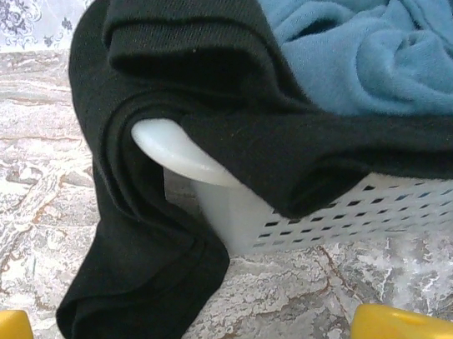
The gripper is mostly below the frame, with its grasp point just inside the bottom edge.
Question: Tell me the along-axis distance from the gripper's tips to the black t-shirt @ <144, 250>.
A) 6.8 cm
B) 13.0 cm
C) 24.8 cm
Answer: A

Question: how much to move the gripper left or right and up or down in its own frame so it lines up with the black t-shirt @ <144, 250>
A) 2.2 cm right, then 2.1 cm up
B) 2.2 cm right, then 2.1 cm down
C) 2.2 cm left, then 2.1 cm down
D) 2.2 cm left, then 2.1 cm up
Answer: C

